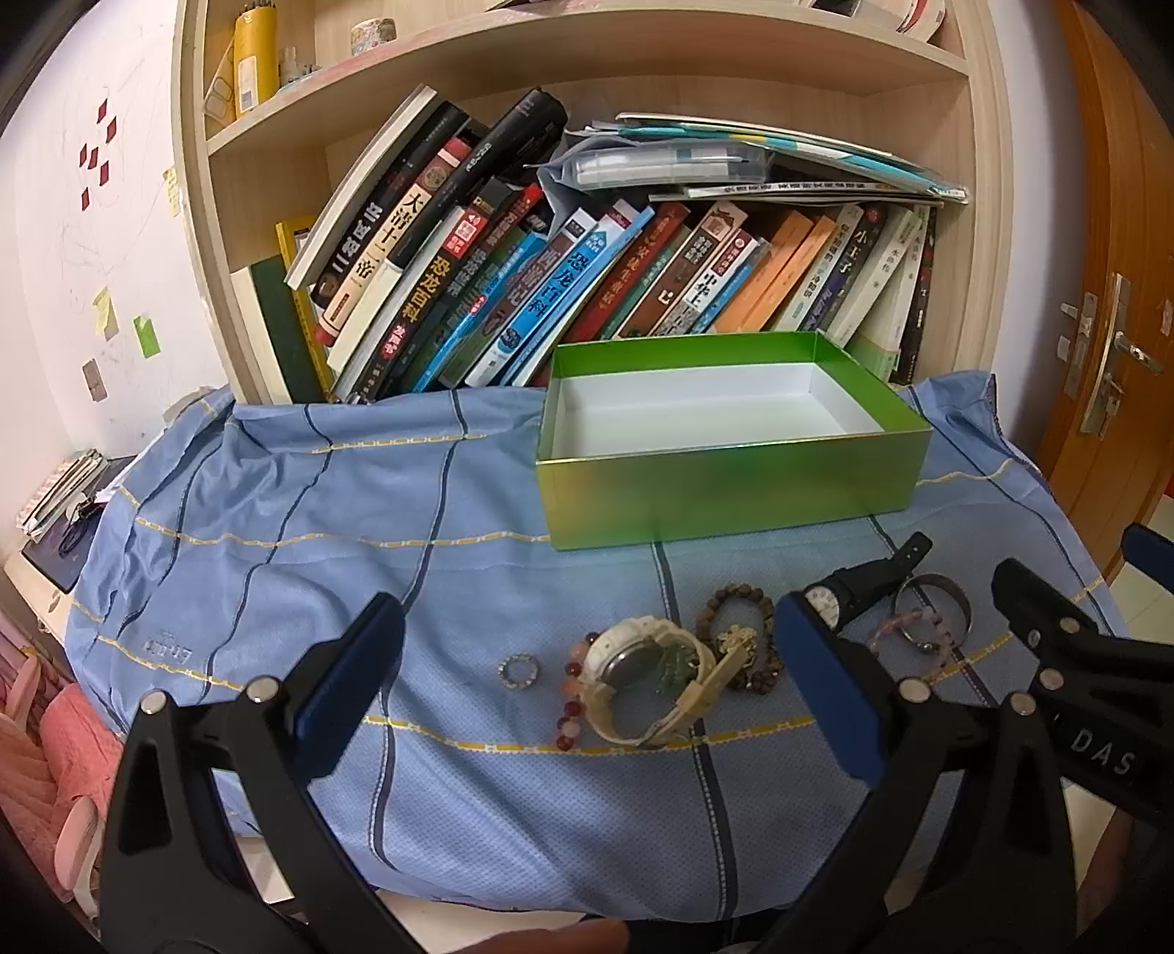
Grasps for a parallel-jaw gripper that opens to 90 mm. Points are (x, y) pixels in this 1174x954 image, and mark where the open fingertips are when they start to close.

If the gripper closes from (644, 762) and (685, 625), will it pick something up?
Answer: Yes

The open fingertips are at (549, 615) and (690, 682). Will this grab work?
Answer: No

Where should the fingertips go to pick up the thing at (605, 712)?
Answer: [[559, 666], [734, 710]]

